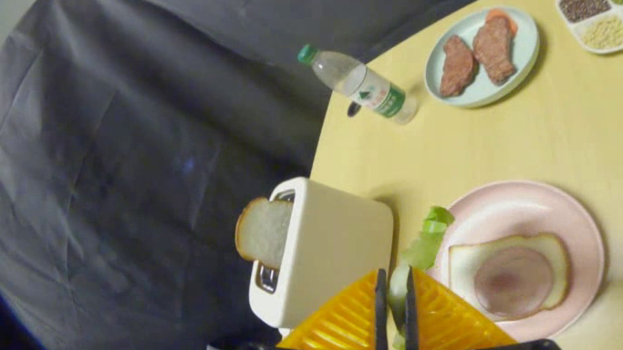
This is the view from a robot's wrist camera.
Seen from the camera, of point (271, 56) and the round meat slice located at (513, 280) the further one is point (271, 56).
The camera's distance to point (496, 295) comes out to 22.8 cm.
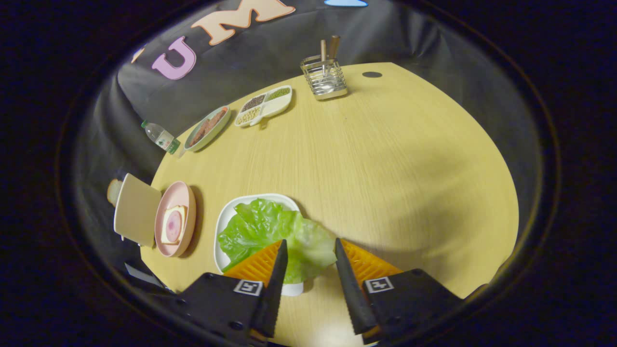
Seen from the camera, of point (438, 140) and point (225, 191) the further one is point (225, 191).
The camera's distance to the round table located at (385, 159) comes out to 19.4 cm.
